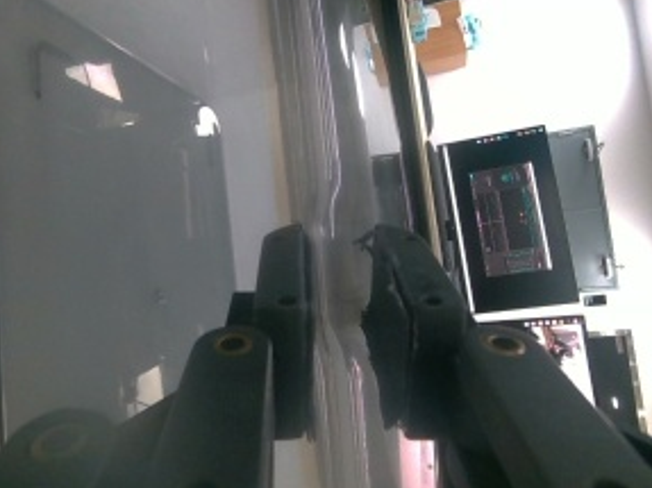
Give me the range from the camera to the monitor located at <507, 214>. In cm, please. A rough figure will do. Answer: 171 cm from the camera.
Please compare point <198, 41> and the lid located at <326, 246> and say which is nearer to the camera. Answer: That would be the lid located at <326, 246>.
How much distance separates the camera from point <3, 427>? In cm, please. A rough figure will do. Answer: About 14 cm from the camera.
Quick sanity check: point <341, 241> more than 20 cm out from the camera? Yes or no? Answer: no
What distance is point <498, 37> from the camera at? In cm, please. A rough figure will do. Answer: That's 393 cm.
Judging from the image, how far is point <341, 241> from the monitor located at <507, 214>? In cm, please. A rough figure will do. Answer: 173 cm or so.
